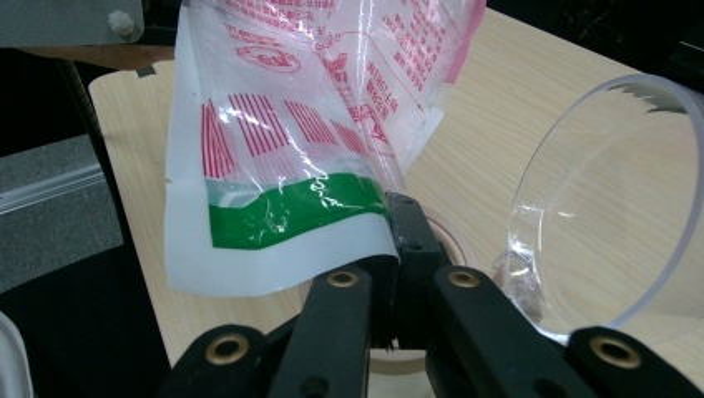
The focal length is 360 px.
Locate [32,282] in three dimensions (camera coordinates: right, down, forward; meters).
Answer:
(-0.317, 0.084, 0.356)

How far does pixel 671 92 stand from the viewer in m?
0.086

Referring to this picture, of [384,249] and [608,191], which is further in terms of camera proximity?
[608,191]

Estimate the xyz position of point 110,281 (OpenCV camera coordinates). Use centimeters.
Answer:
(-24.2, 8.3, 36.0)

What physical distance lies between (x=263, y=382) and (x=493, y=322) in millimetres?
41

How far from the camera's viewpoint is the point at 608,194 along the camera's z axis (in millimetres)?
132

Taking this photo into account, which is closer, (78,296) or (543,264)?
(543,264)

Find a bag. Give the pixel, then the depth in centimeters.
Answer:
(298, 143), 9.2 centimeters

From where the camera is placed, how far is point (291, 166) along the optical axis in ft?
0.292

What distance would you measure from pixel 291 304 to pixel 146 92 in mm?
330

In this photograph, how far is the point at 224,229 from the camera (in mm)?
82

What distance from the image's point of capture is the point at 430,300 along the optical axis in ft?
0.265

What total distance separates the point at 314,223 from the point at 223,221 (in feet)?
0.069

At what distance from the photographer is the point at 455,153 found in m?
0.346

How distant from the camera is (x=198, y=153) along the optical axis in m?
0.086

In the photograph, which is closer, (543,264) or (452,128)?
(543,264)

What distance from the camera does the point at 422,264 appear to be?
0.087 m

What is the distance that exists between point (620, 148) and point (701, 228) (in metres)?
0.062
